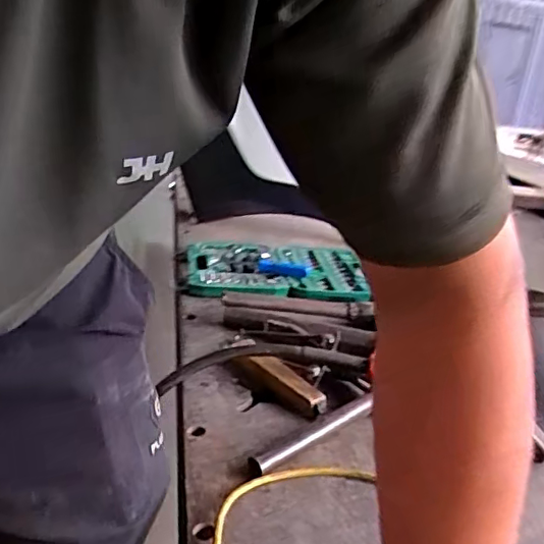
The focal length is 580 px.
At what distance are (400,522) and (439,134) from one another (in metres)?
0.216

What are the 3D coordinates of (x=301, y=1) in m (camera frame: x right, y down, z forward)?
(0.012, -0.107, 0.230)

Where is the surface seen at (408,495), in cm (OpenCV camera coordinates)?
(7.7, 12.6, 32.7)

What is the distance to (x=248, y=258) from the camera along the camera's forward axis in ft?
4.223

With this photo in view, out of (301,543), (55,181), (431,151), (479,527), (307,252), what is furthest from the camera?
(307,252)

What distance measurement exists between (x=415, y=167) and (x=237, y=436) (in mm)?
552

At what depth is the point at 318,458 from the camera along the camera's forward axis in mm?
726

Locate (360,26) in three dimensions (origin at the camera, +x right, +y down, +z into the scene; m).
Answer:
(0.037, -0.102, 0.242)

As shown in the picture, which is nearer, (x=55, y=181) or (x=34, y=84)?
(x=34, y=84)

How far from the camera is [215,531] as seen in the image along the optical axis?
1.915 feet

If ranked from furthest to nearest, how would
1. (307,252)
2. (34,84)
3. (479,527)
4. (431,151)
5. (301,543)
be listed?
(307,252) → (301,543) → (479,527) → (431,151) → (34,84)

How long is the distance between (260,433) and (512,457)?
1.584 feet

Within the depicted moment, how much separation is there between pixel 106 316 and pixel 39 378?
79mm

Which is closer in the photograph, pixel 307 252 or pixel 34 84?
pixel 34 84

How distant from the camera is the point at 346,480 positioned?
0.677 meters

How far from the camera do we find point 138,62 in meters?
0.222

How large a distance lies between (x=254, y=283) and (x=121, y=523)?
68.1cm

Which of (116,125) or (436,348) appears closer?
(116,125)

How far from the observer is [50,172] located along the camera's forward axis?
23.8cm

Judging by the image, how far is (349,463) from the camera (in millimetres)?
718

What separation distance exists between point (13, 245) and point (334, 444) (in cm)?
58.2

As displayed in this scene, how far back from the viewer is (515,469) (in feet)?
1.022

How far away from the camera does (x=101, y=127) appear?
0.768 ft
